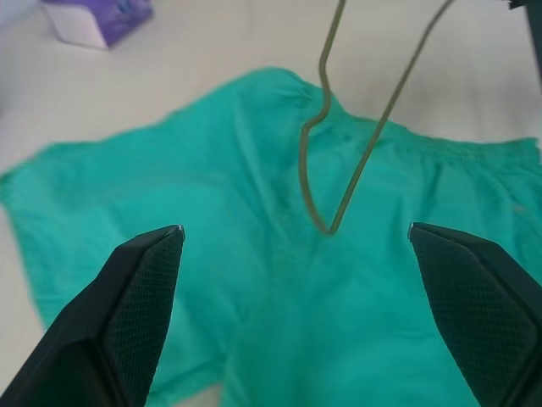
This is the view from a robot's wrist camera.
Checking: how far is point (12, 249) from my camera right now? Tell me briefly.
Estimated at 0.246 m.
What's the distance to point (490, 132) from the camera position? Tell me briefly.
Maybe 0.320 m.
Estimate depth: point (36, 153). Tell me briefly.
It's about 0.309 m away.
how far away is point (476, 156) from the camera in this shot
Tell me briefly.
It's about 0.285 m away.
